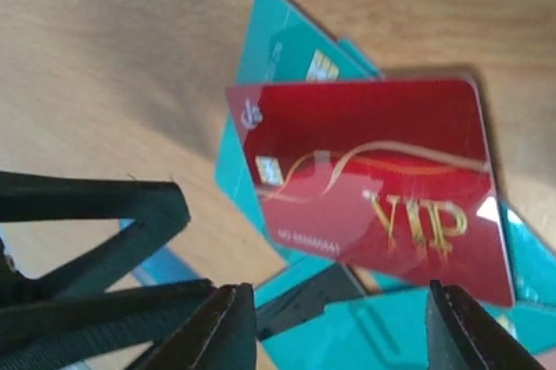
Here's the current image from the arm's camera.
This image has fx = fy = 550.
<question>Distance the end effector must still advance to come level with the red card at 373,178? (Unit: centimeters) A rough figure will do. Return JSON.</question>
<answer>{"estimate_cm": 4}</answer>
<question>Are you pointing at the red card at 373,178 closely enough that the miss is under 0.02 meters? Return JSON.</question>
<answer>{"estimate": true}</answer>
